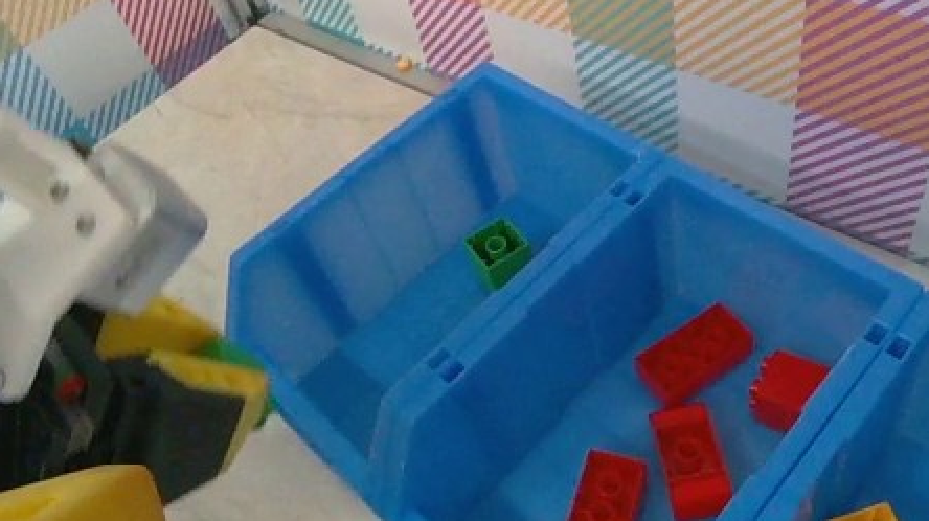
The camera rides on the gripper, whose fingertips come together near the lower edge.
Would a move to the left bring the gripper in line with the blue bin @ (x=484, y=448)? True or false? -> True
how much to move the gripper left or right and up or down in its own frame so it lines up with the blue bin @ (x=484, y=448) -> The sideways and vertical offset from the gripper's axis to the blue bin @ (x=484, y=448) is 4.0cm to the left and 23.7cm down.
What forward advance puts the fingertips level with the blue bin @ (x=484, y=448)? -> Along the tool axis, the blue bin @ (x=484, y=448) sits beyond the tool tip by 26.3cm.
